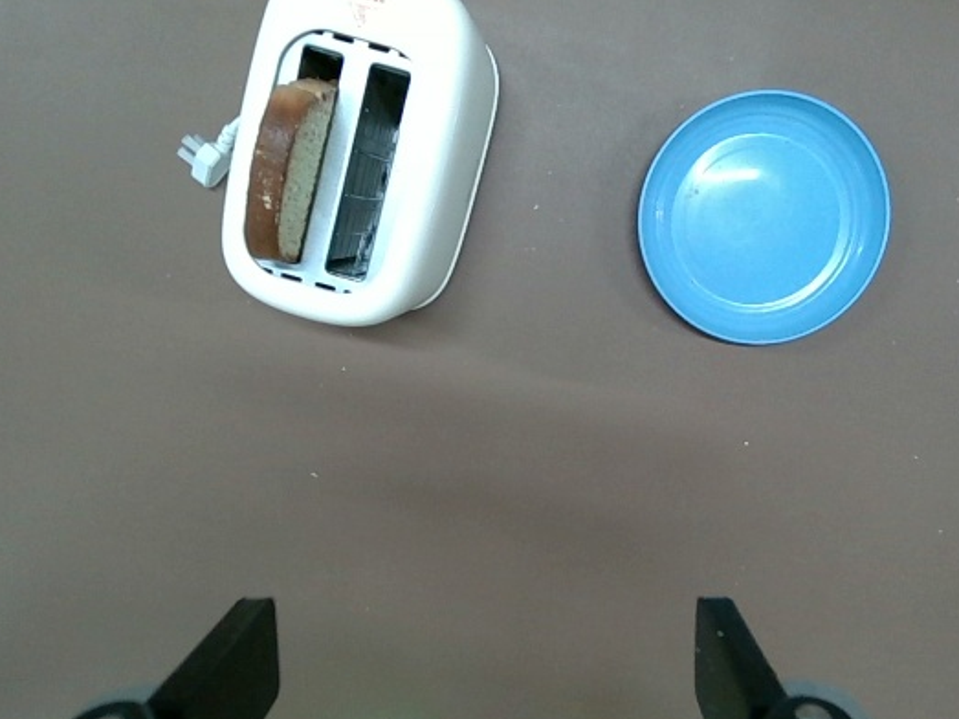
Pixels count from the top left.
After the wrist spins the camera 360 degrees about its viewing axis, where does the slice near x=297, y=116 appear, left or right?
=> left
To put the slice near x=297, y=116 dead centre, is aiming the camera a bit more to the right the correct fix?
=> no
